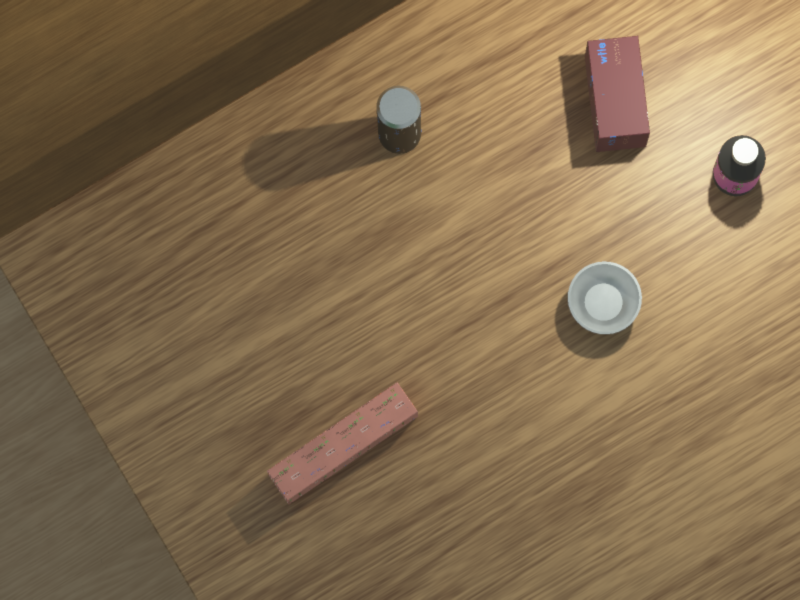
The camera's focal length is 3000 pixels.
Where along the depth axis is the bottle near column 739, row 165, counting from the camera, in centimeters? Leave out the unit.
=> 359
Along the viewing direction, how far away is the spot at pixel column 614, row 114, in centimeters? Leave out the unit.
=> 363
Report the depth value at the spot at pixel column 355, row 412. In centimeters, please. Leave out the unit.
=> 360
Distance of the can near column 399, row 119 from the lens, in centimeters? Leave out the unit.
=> 357
